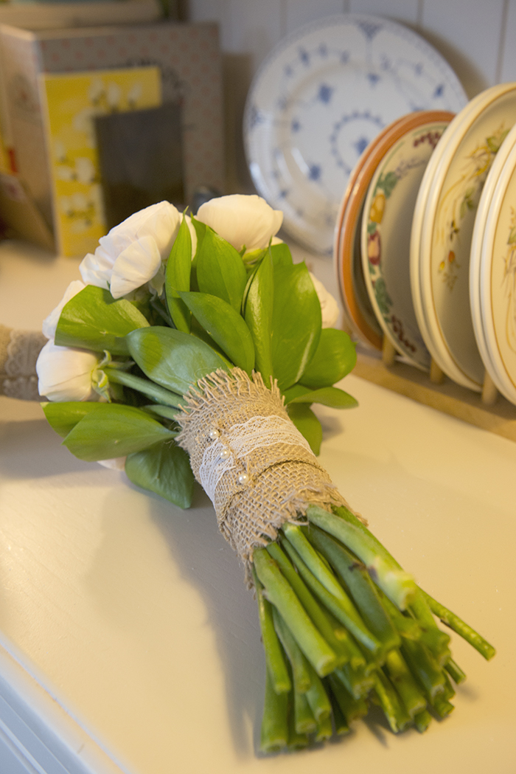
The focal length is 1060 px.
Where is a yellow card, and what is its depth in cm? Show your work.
Position in the image: (81, 144)
Endpoints: (61, 254), (106, 69)
Size in pixels = √((106 - 61)² + (254 - 69)²) = 190 px
Actual size ≈ 17.2 cm
Distance = focal length × actual size / size in pixels = 1060 × 17.2 / 190 = 96.0 cm
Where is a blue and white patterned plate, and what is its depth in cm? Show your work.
Position in the image: (334, 111)
Endpoints: (265, 198), (404, 28)
Size in pixels = √((404 - 265)² + (198 - 28)²) = 220 px
Actual size ≈ 19.2 cm
Distance = focal length × actual size / size in pixels = 1060 × 19.2 / 220 = 92.5 cm
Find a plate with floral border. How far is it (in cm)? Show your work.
Position in the image: (397, 229)
Endpoints: (393, 345), (407, 117)
Size in pixels = √((407 - 393)² + (345 - 117)²) = 228 px
Actual size ≈ 15.6 cm
Distance = focal length × actual size / size in pixels = 1060 × 15.6 / 228 = 72.5 cm
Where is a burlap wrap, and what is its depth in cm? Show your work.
Position in the image: (260, 461)
Endpoints: (212, 373), (281, 523)
Size in pixels = √((281 - 212)² + (523 - 373)²) = 165 px
Actual size ≈ 8.6 cm
Distance = focal length × actual size / size in pixels = 1060 × 8.6 / 165 = 55.2 cm
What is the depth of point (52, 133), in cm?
94.5
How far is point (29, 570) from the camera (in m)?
0.576
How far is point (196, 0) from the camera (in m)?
1.065
